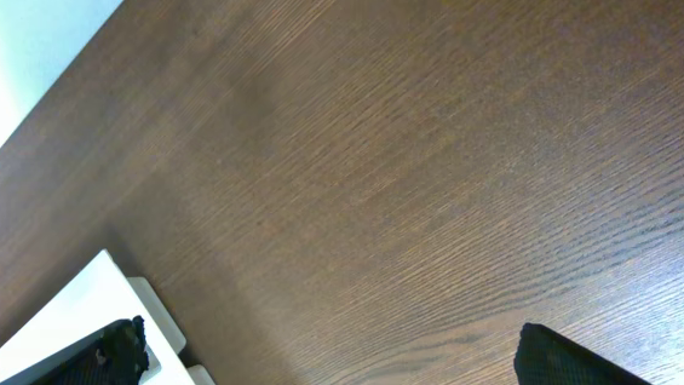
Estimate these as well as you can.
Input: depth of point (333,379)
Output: 0.332 meters
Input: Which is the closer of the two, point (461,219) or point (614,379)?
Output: point (614,379)
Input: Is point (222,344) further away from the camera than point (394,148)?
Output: yes
